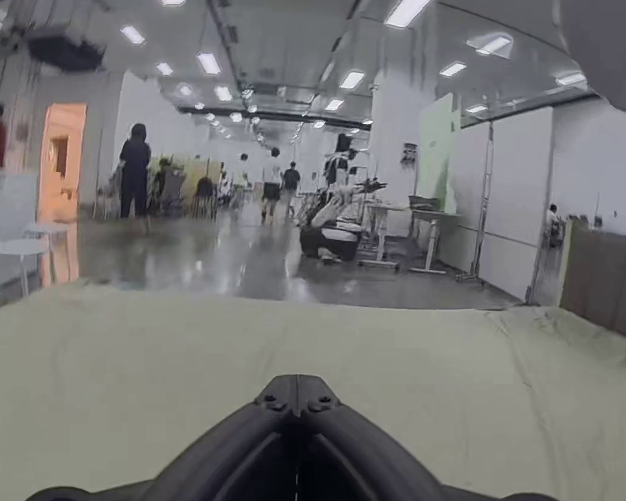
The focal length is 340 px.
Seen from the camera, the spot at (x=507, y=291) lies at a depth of 119.1 inches.
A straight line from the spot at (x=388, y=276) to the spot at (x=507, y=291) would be 50.6 inches long.
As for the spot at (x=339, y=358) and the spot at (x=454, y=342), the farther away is the spot at (x=454, y=342).
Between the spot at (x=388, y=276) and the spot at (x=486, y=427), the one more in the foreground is the spot at (x=486, y=427).
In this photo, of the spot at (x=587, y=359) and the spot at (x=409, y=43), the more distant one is the spot at (x=409, y=43).
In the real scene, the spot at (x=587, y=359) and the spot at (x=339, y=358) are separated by 28.2 inches, point to point.
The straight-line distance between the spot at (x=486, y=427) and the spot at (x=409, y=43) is 277.2 inches.
